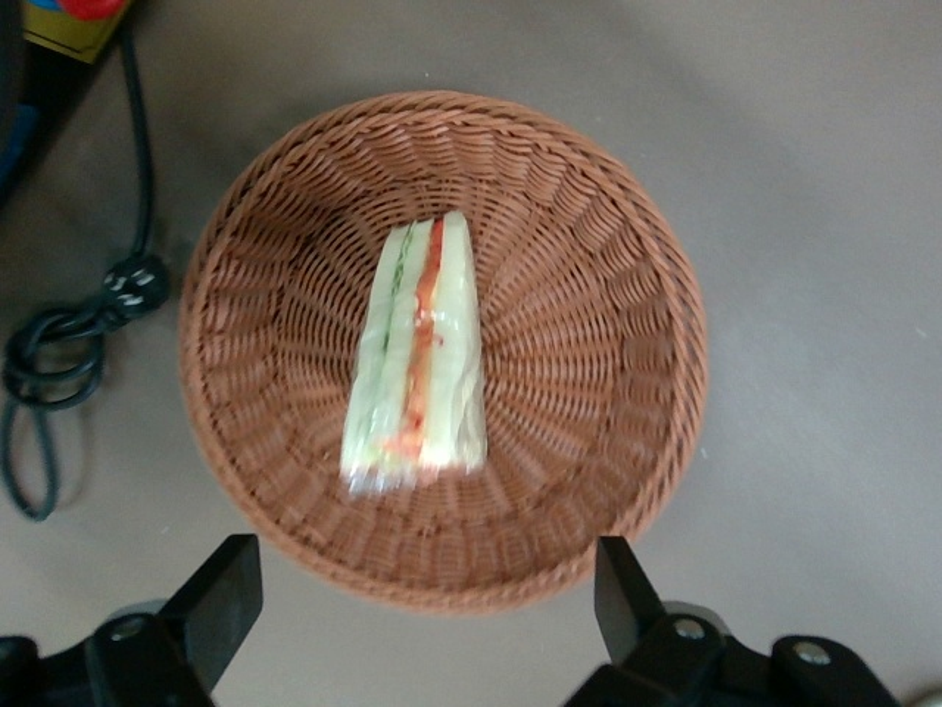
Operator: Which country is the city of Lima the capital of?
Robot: Lima is the capital of Peru.
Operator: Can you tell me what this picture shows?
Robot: A wrapped sandwich lies in a round brown woven basket on a grey surface, with black gripper jaws at the bottom edge and a looped dark cord on the left.
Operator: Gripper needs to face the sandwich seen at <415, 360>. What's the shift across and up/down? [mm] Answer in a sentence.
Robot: Move the gripper 15 mm left and 35 mm up.
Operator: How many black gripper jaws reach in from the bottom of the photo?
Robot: There are two black gripper jaws.
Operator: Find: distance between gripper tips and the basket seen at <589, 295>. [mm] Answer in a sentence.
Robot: Distance is 209 mm.
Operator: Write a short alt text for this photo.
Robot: A plastic-wrapped sandwich in a round wicker basket, seen from above.
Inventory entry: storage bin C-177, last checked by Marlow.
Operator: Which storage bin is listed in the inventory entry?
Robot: The storage bin listed is C-177.
